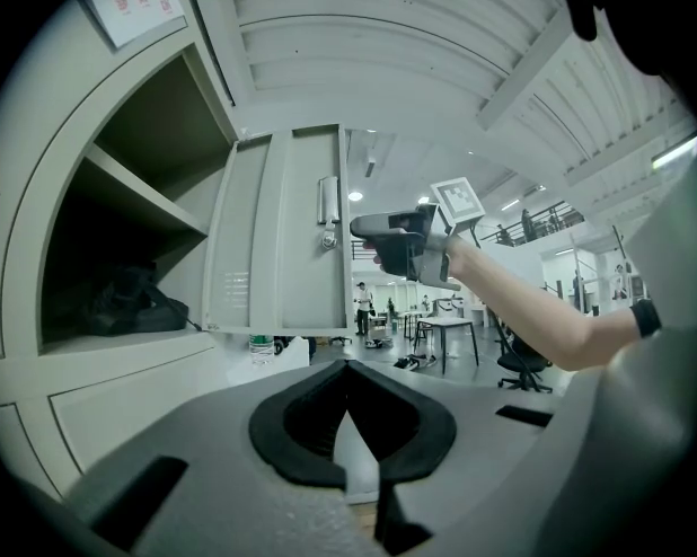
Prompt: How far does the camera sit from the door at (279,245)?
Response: 288 millimeters

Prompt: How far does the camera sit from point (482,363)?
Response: 2263 millimeters

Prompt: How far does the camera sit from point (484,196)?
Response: 4910 millimeters

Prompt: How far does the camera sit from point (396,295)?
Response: 5739 millimeters

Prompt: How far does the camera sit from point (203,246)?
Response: 291 millimeters

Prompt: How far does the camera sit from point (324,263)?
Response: 287 millimeters

